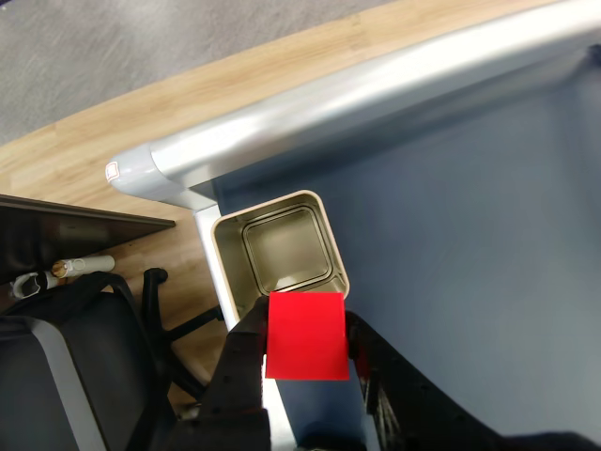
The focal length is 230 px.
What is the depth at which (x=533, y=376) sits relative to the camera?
24.9cm

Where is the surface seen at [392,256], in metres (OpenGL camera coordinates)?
(0.098, -0.031, -0.231)

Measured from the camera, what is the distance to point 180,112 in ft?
2.889

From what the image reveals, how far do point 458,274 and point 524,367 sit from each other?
13.6cm

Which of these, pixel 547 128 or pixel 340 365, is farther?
pixel 547 128

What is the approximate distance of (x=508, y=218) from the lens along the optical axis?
22.9 cm

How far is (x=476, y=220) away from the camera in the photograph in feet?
0.749

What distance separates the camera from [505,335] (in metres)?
0.243

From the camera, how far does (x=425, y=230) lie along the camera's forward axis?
22.9 centimetres

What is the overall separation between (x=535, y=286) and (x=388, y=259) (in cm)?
16.2

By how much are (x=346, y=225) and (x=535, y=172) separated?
0.195 m

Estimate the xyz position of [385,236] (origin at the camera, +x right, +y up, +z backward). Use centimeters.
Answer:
(9.1, -1.1, -22.9)

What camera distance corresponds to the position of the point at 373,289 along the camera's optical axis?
0.772ft

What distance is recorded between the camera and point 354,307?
0.787 feet

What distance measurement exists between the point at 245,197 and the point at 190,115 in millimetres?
832

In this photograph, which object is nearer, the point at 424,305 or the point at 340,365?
the point at 340,365

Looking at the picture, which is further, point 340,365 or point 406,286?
point 406,286
